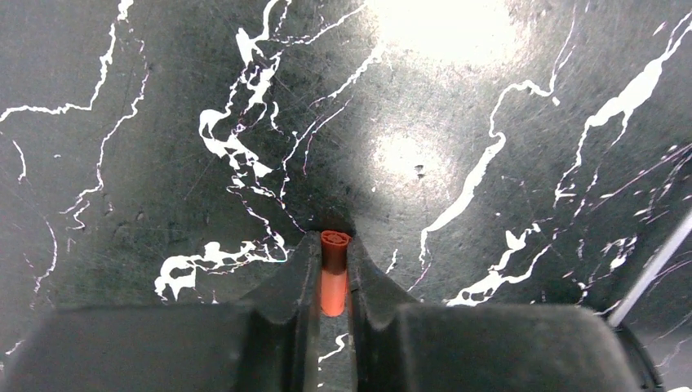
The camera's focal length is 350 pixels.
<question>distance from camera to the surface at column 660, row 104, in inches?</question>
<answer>5.1</answer>
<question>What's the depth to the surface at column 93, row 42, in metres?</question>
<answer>0.108</answer>
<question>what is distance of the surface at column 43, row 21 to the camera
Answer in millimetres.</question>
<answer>104</answer>
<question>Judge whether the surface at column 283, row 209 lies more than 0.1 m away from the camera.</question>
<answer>Yes.</answer>
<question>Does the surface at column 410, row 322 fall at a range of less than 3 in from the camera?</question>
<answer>Yes.</answer>
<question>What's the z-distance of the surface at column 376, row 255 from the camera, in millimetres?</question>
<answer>157</answer>
